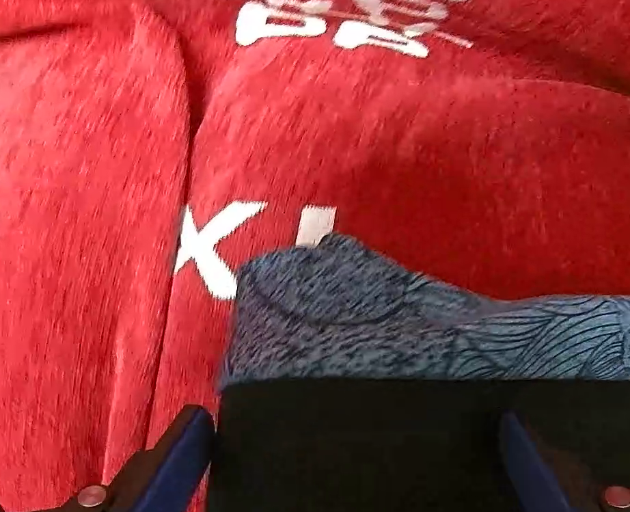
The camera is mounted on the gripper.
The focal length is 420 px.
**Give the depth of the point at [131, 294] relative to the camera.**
Approximately 19.2 cm.

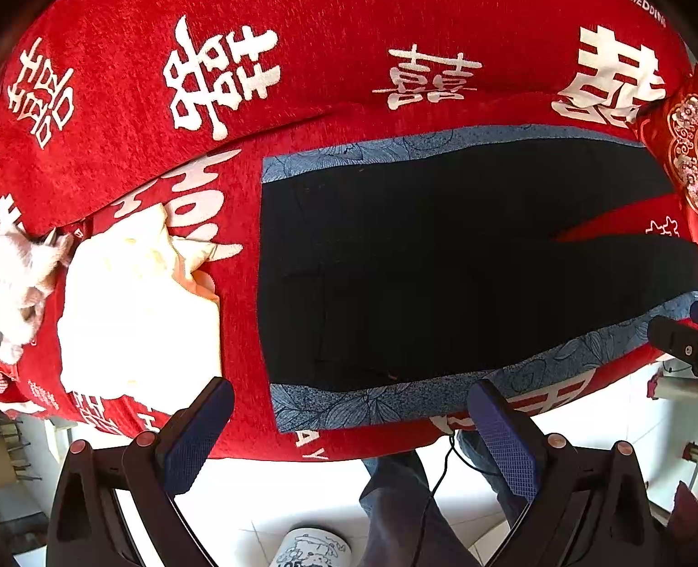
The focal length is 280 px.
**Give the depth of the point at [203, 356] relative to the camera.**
Approximately 33.5 cm.

